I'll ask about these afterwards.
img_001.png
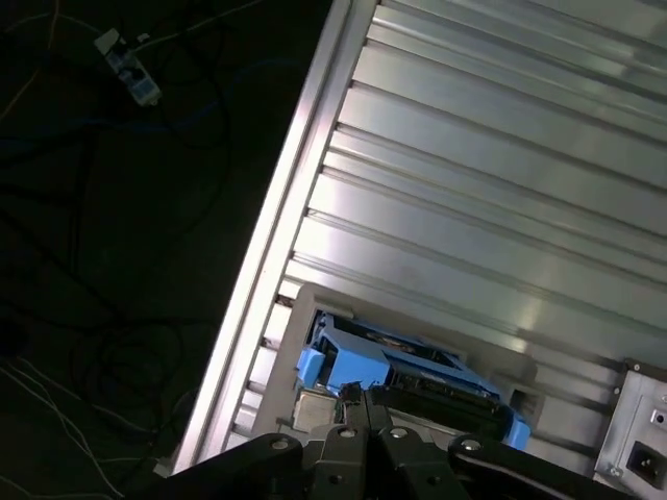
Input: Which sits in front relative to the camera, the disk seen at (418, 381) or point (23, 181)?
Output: disk seen at (418, 381)
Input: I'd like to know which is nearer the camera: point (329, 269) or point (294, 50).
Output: point (329, 269)
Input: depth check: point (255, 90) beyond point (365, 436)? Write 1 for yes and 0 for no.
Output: 1
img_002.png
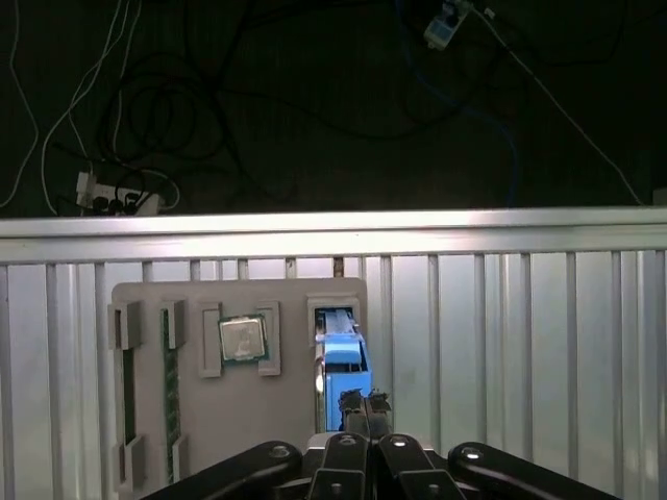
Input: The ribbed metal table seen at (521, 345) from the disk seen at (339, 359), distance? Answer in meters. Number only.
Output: 0.223
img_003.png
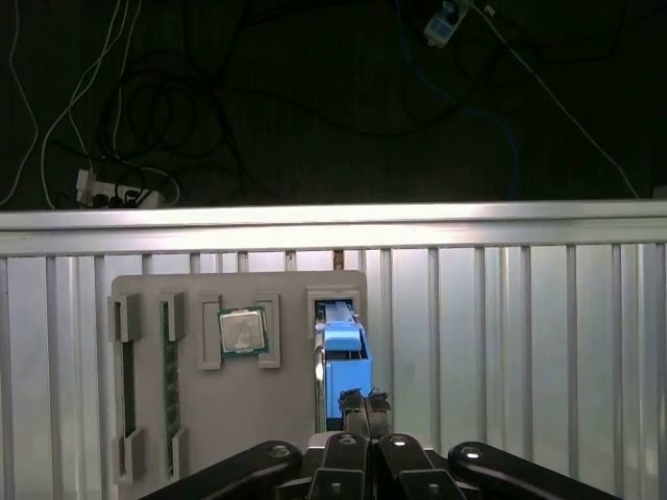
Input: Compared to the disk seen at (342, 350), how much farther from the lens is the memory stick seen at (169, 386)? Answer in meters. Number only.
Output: 0.128
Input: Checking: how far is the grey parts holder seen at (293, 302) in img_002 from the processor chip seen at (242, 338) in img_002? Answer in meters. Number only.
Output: 0.048
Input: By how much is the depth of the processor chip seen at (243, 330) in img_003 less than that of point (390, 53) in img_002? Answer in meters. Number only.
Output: 0.826
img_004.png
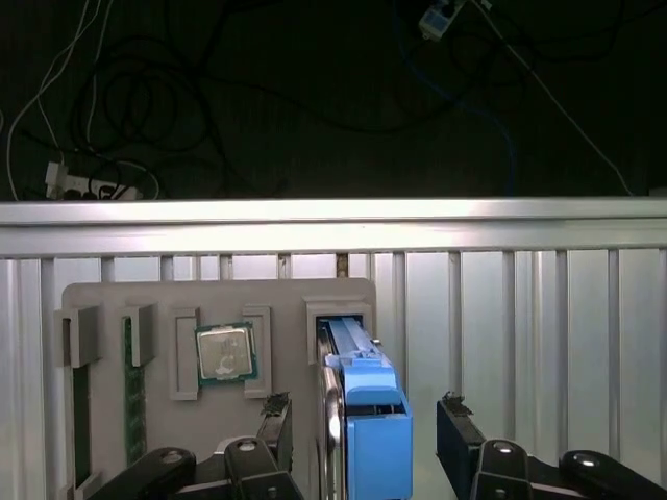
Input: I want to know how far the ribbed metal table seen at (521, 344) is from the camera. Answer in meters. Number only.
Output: 0.294
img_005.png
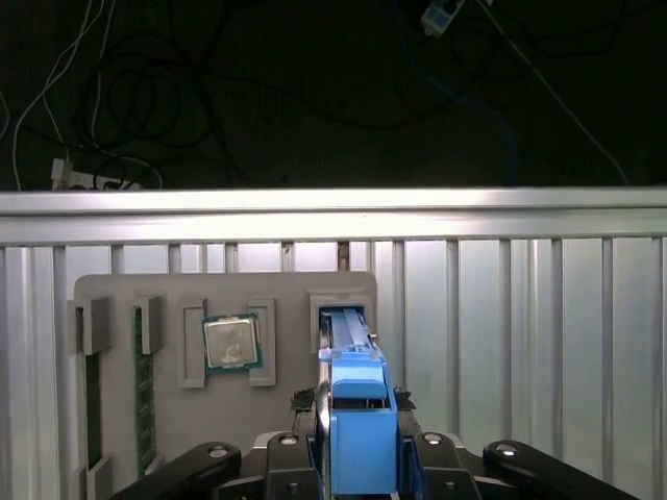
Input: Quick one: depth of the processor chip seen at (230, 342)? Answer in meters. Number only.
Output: 0.269
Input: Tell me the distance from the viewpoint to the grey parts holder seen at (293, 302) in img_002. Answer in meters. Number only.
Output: 0.334
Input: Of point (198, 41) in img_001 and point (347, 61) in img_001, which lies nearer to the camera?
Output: point (347, 61) in img_001
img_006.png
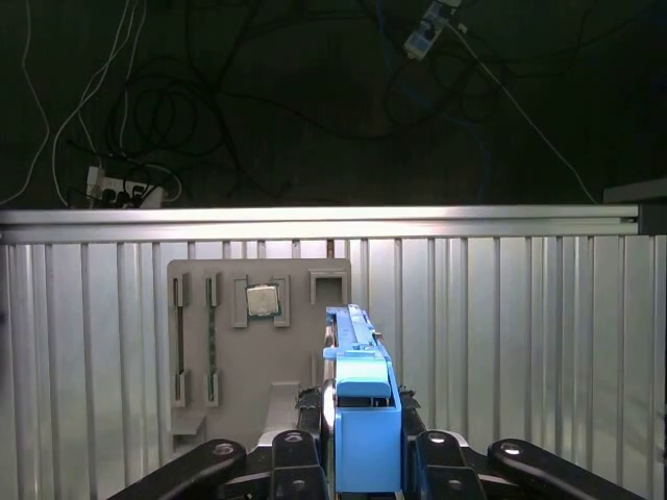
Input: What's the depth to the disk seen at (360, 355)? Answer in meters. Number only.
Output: 0.148
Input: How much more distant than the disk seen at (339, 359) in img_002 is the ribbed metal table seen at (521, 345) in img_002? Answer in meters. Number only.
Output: 0.156
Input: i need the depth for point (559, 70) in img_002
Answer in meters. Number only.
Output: 1.167
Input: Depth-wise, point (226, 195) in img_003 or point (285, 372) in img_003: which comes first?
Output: point (285, 372) in img_003
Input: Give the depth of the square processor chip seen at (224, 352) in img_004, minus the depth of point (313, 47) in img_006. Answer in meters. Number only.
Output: -0.997
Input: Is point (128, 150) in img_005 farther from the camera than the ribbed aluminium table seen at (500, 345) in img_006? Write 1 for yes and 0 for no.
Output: 1
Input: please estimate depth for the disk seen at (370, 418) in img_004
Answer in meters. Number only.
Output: 0.128
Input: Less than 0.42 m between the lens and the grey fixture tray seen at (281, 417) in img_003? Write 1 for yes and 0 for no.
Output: 1
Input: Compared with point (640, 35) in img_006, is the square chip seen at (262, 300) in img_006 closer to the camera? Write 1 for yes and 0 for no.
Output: 1
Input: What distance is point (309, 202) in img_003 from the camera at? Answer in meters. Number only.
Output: 1.155
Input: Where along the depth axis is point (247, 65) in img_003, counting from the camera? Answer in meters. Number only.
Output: 1.137
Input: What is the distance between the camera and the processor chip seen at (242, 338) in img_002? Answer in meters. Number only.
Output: 0.321
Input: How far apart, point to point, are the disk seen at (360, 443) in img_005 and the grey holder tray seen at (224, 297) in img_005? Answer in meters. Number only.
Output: 0.176
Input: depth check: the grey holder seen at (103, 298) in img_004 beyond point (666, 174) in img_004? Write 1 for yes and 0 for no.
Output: 0
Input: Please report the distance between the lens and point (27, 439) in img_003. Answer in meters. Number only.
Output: 0.337
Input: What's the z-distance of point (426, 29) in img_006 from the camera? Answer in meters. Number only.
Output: 1.275
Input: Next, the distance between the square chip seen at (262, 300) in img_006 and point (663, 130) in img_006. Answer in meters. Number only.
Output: 1.553
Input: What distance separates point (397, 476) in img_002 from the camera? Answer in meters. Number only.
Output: 0.095
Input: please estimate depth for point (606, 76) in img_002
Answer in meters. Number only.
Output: 1.173
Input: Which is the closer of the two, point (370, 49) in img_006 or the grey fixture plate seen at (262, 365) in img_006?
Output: grey fixture plate seen at (262, 365) in img_006
